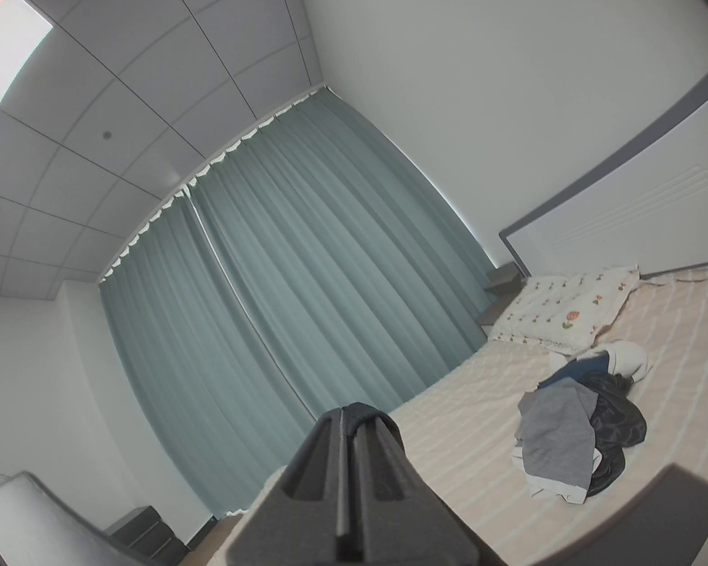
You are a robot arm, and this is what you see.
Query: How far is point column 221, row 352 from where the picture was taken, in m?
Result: 1.640 metres
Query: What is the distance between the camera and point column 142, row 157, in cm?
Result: 132.0 centimetres
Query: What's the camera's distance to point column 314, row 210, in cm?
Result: 172.1 centimetres
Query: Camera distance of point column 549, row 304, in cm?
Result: 84.3 centimetres
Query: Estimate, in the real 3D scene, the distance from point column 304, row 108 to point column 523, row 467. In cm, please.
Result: 270.0 centimetres
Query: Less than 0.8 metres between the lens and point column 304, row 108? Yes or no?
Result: No
